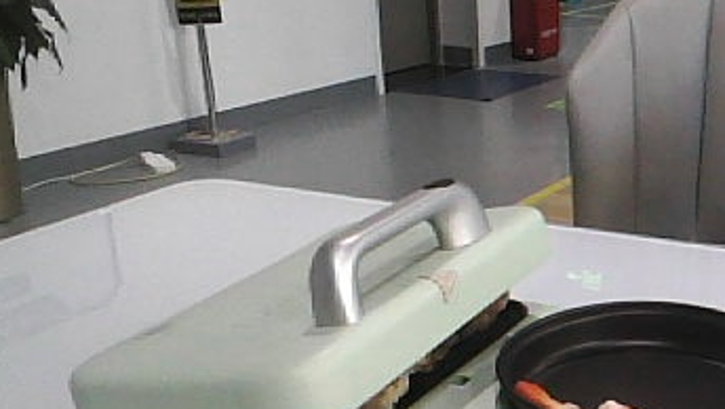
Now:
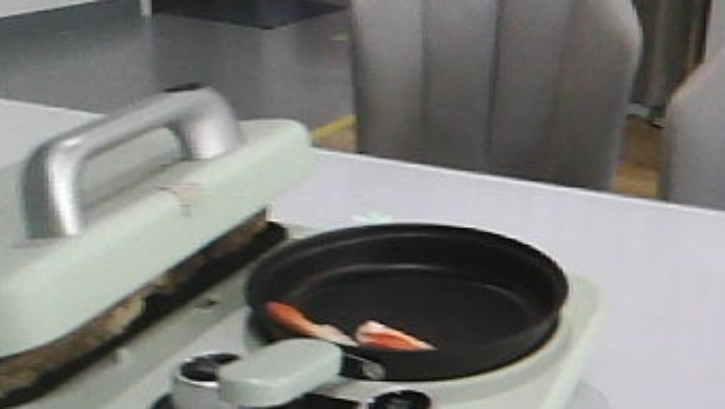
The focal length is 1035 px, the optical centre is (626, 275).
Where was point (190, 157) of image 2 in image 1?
[445, 246]
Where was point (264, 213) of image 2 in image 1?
[507, 294]
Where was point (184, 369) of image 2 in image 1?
out of view
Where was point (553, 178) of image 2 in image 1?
out of view
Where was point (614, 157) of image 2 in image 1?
out of view
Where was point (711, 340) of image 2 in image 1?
out of view
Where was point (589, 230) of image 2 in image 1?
out of view
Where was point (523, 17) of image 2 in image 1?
out of view
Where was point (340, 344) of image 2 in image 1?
out of view
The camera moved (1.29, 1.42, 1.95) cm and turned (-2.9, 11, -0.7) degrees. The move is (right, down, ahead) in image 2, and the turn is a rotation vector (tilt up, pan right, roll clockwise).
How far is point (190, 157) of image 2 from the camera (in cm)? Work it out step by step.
Match in image 1: (445, 246)
Lens distortion: small
With the camera's turn undone = (445, 246) rotated by (2.9, -11, 0.7) degrees = (230, 187)
Parallax in x = 230 - 190 = 40 px
Pixels from centre = 230 - 626 = -396 px
Depth = (focal length * move right - pixels from centre * move ahead) / parallax = (1035 * 1.29 - (-396) * 1.95) / 40 = (1335.15 - (-772.2)) / 40 = 2107.35 / 40 = 52.7 cm
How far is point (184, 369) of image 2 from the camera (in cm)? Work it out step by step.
Match in image 1: out of view, so can't triangulate
Depth ~ 43.5 cm
